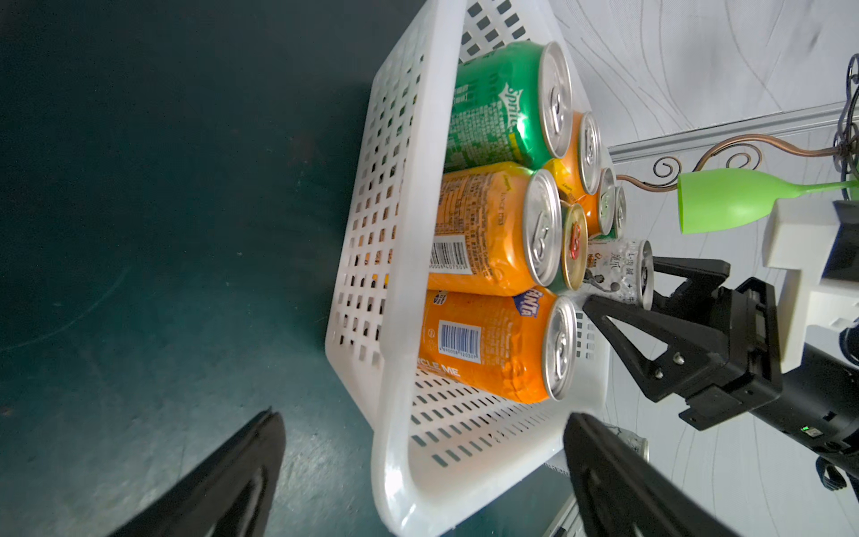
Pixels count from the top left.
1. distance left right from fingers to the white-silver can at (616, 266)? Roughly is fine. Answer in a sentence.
Laterally, the white-silver can at (616, 266) lies away from the gripper tips by 0.15m right.
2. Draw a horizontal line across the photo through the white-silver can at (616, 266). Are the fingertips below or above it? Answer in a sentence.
The fingertips appear below the white-silver can at (616, 266) in the photo.
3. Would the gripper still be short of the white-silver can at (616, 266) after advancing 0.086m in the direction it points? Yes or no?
yes
